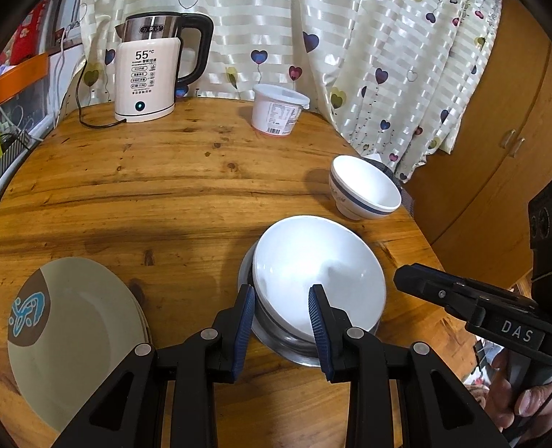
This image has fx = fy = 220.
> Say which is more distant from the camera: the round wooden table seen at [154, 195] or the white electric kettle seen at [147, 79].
white electric kettle
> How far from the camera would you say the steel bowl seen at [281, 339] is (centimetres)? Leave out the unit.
12.5
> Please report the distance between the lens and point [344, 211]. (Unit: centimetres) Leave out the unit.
30.2
